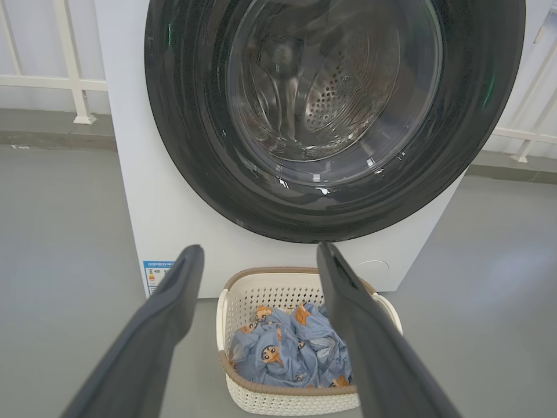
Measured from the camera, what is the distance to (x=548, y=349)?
0.660 meters

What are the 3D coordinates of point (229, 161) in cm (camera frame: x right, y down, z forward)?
(-7.0, -6.7, 41.0)

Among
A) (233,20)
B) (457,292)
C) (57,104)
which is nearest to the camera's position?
(233,20)

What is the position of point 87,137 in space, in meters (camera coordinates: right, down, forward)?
(-0.741, -0.276, 1.077)

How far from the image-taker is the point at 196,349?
534mm

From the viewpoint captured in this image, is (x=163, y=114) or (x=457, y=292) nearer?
(x=163, y=114)

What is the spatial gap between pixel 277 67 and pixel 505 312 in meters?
0.815

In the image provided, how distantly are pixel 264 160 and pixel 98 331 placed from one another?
44.6 cm

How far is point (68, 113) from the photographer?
3.902 feet

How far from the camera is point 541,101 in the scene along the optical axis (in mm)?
1479

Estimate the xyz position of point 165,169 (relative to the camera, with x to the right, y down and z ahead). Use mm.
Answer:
(-168, -59, 421)

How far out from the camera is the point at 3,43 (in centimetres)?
96.5

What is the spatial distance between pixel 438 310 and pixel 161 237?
25.81 inches

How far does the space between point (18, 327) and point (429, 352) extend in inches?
31.56

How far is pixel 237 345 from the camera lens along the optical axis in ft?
1.562

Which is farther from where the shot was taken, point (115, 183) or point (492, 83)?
point (115, 183)

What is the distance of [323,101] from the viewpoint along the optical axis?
452mm

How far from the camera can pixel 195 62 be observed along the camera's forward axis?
13.33 inches

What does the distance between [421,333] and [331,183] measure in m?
0.422

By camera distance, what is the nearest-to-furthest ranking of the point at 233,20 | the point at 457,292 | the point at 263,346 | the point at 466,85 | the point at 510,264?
the point at 233,20 < the point at 466,85 < the point at 263,346 < the point at 457,292 < the point at 510,264

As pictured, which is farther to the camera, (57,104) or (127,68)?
(57,104)

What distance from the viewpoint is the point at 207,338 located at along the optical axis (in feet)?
1.818

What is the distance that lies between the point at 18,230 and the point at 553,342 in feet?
4.411
